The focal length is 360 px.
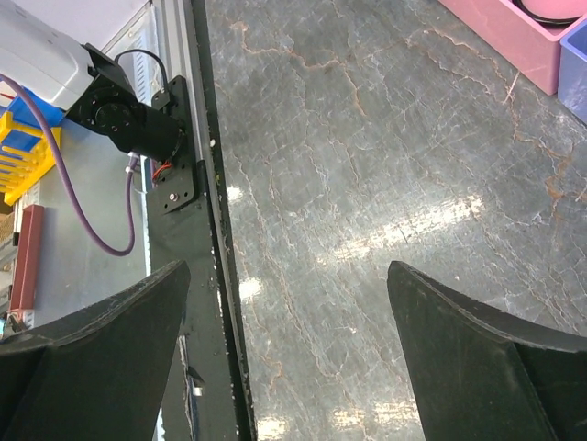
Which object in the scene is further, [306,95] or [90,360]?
[306,95]

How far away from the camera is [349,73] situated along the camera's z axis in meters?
0.36

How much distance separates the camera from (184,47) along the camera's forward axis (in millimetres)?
533

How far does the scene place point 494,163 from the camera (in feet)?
0.89

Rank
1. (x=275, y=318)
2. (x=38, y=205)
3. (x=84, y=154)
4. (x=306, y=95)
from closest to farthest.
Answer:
(x=275, y=318) < (x=306, y=95) < (x=84, y=154) < (x=38, y=205)

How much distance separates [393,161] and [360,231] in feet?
0.22

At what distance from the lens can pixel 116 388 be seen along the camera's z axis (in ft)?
0.29

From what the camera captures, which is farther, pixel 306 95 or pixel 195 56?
pixel 195 56

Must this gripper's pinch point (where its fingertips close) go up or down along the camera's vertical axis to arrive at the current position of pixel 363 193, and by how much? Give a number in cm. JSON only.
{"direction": "up", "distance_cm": 4.6}

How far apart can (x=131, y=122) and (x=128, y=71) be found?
0.933 ft

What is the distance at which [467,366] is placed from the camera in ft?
0.28

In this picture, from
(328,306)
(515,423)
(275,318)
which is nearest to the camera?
(515,423)

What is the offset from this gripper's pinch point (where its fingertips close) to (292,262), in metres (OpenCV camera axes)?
(0.002, 0.020, 0.209)

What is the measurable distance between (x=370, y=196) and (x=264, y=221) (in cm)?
12.1

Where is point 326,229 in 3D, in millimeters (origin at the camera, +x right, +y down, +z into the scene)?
(33, 7, 343)

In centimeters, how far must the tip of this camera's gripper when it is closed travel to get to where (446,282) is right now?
17.6

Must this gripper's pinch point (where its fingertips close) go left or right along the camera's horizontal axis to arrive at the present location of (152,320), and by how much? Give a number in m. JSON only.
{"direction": "left", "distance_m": 0.041}

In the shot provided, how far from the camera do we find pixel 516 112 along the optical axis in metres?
0.27

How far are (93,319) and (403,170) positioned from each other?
274 mm

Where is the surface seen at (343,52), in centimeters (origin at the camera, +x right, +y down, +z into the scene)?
(5.3, -17.4, 36.8)

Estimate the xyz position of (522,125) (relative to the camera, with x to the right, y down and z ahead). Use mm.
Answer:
(171, -71, 264)

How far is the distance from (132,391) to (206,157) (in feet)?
1.28

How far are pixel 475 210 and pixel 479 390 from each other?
0.22 meters

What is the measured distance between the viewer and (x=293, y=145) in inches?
15.07

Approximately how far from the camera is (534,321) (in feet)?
0.78

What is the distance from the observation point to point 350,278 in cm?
31.9

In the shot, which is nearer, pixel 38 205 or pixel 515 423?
pixel 515 423
